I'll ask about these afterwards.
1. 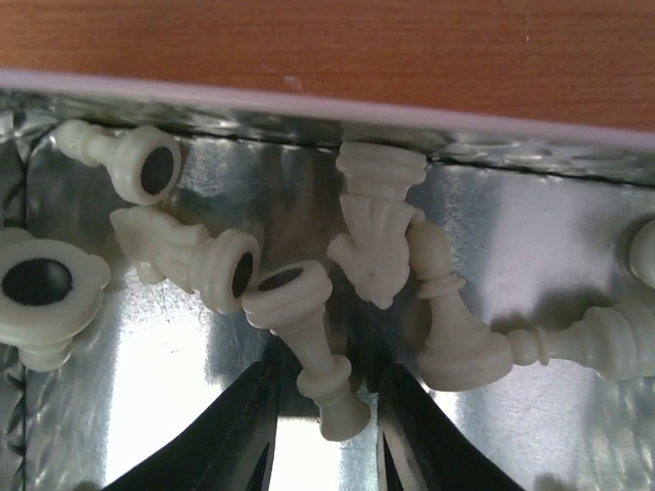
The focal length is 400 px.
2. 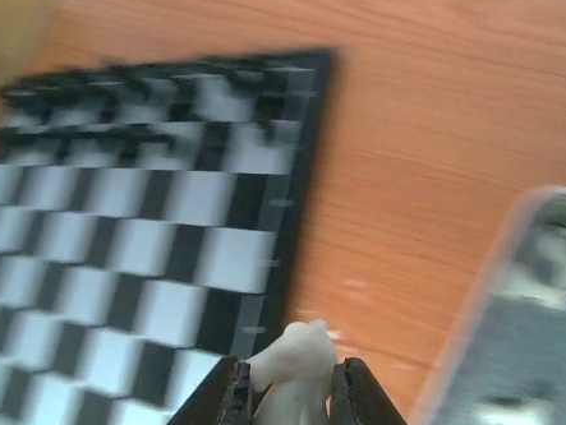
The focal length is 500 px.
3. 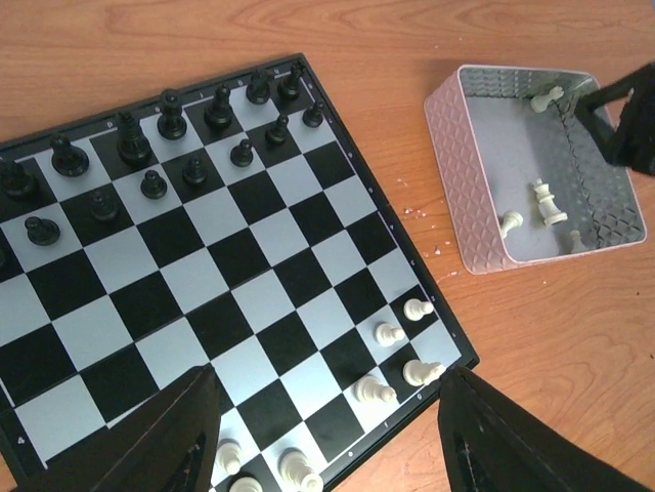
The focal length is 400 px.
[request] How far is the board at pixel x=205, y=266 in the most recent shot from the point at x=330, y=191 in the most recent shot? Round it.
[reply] 0.11m
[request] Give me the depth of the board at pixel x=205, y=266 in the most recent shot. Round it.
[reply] 0.26m
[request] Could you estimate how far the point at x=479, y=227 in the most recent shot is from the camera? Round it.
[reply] 0.32m
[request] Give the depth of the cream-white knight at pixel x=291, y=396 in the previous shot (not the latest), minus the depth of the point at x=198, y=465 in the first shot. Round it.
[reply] 0.04m
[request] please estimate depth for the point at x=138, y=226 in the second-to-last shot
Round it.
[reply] 0.29m
